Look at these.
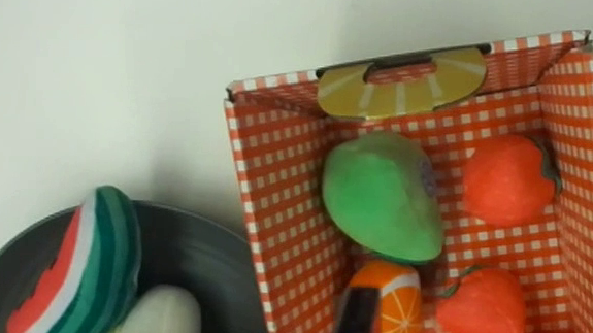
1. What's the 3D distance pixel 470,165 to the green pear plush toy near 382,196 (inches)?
About 2.1 in.
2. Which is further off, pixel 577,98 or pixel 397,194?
I'd go with pixel 397,194.
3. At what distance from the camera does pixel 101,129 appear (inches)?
Roughly 20.4 in.
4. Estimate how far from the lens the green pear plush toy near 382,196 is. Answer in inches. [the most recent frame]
About 16.1 in.
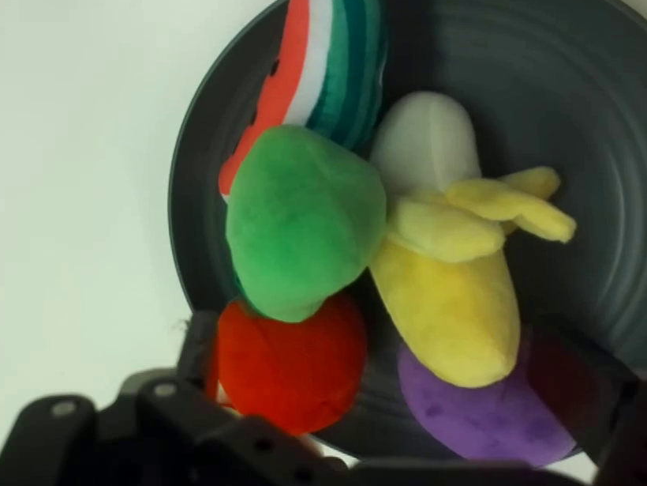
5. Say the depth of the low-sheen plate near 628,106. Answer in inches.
The camera is 9.9 in from the low-sheen plate near 628,106.
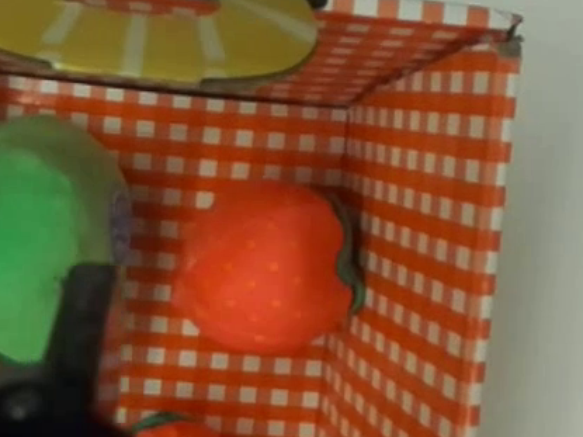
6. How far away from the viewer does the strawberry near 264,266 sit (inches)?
It's roughly 11.3 in from the lens.
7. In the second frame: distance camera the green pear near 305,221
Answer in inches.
Roughly 8.0 in from the viewpoint.
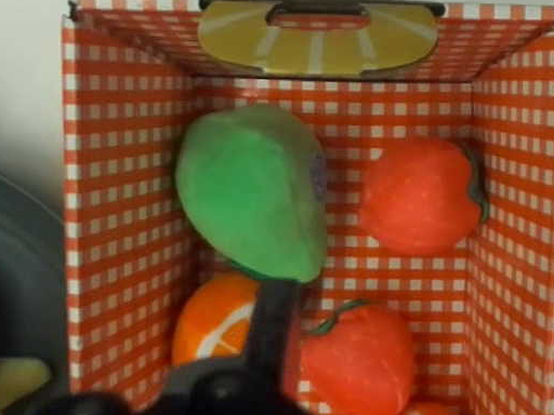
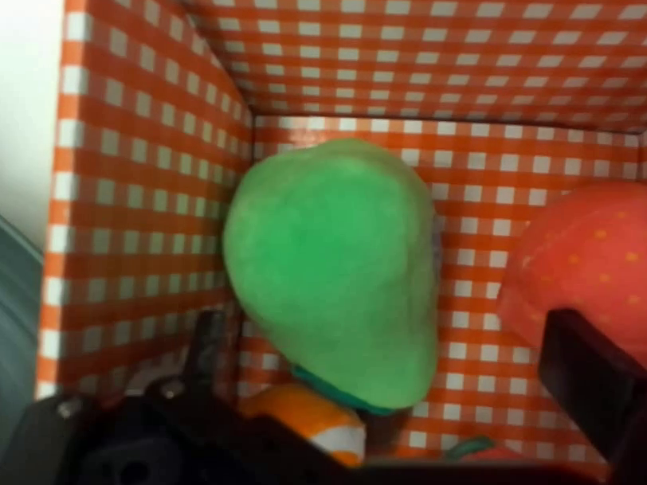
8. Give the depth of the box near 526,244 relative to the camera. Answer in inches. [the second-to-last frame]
It's roughly 11.8 in from the lens.
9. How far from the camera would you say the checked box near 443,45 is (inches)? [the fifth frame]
Around 6.1 in.
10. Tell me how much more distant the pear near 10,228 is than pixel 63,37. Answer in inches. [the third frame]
Looks like 2.4 in.
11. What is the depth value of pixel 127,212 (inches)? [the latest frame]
It's about 4.9 in away.
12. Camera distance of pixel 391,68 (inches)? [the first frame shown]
That's 14.4 in.
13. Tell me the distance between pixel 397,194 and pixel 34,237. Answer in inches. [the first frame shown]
My estimate is 9.3 in.
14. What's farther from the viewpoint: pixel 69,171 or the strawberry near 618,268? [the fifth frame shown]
The strawberry near 618,268 is more distant.
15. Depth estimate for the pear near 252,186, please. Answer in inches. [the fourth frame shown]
12.7 in or so.
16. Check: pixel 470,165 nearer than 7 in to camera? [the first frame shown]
no
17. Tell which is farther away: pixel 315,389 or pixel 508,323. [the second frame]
It would be pixel 315,389.
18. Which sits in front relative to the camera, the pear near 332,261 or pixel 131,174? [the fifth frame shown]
I'd say pixel 131,174.
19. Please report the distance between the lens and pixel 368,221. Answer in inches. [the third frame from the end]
Its depth is about 12.4 in.
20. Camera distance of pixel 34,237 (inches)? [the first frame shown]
Roughly 19.8 in.
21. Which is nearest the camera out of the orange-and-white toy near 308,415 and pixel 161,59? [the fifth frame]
Pixel 161,59, it seems.
